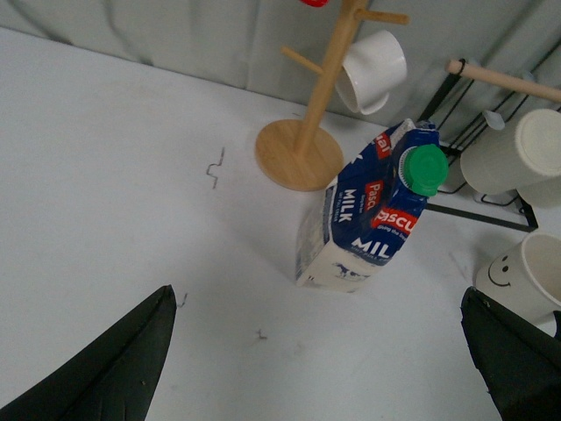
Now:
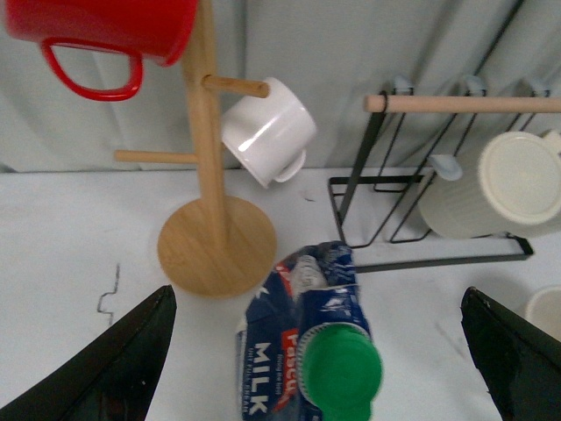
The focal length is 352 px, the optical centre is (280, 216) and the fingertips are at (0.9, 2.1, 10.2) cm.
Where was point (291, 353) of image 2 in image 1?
[372, 194]
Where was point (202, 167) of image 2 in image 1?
[322, 80]
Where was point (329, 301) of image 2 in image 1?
[422, 135]
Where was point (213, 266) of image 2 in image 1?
[295, 166]
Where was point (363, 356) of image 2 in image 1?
[438, 159]
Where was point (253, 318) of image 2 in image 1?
[344, 178]
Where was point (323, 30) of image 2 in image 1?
[430, 5]
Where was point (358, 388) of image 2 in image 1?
[434, 176]
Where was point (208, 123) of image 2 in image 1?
[344, 45]
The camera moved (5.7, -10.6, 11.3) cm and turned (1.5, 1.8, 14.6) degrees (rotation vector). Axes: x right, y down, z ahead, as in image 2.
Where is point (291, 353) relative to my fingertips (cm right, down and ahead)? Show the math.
Match in image 1: (372, 194)
Lens distortion: small
Corrected for the turn = (372, 194) rotated by (-1.5, -1.8, -14.6) degrees = (353, 182)
Shift in y = 182 - 353 = -171 px
Pixels from centre = 182 - 216 = -34 px
Depth = (focal length * move down - pixels from centre * move ahead) / shift = (352 * (-10.6) - (-34) * 11.3) / (-171) = (-3731.2 - (-384.2)) / (-171) = -3347 / (-171) = 19.6 cm
Right of the camera = (x - centre x) * depth / focal length = (291 - 280) * 19.6 / 352 = 0.6 cm
Down from the camera = (y - centre y) * depth / focal length = (353 - 216) * 19.6 / 352 = 7.6 cm
From the fingertips = (right, down, depth) - fingertips = (0.6, 7.6, 19.6) - (0.9, 2.1, 10.2) = (-0.3, 5.5, 9.4) cm
Is that point where the fingertips would close? no
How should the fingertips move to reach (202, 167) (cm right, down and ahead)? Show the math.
Match in image 1: (322, 80)
Lens distortion: small
Corrected for the turn = (322, 80) rotated by (-1.5, -1.8, -14.6) degrees = (277, 86)
Shift in y = 86 - 167 = -81 px
Pixels from centre = 86 - 216 = -130 px
Depth = (focal length * move down - pixels from centre * move ahead) / shift = (352 * (-10.6) - (-130) * 11.3) / (-81) = (-3731.2 - (-1469)) / (-81) = -2262.2 / (-81) = 27.9 cm
Right of the camera = (x - centre x) * depth / focal length = (202 - 280) * 27.9 / 352 = -6.2 cm
Down from the camera = (y - centre y) * depth / focal length = (167 - 216) * 27.9 / 352 = -3.9 cm
From the fingertips = (right, down, depth) - fingertips = (-6.2, -3.9, 27.9) - (0.9, 2.1, 10.2) = (-7.1, -6.0, 17.7) cm
Is that point where the fingertips would close? no
